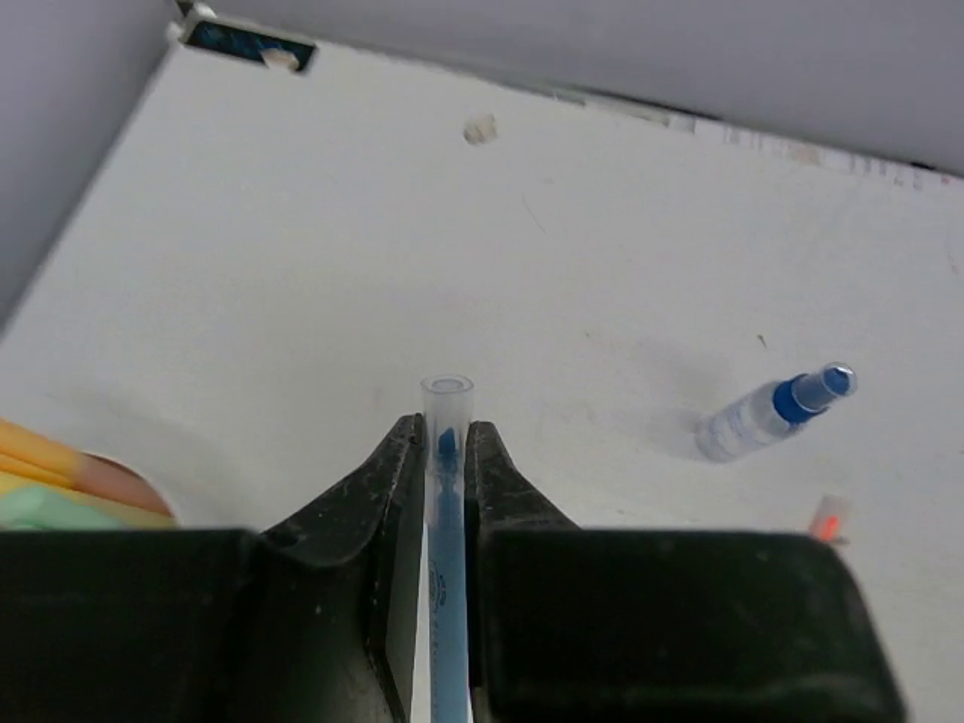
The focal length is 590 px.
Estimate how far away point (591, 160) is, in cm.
46.6
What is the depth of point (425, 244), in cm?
43.4
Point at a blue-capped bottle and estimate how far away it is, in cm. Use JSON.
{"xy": [774, 410], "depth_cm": 30.7}
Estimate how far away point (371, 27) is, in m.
0.50
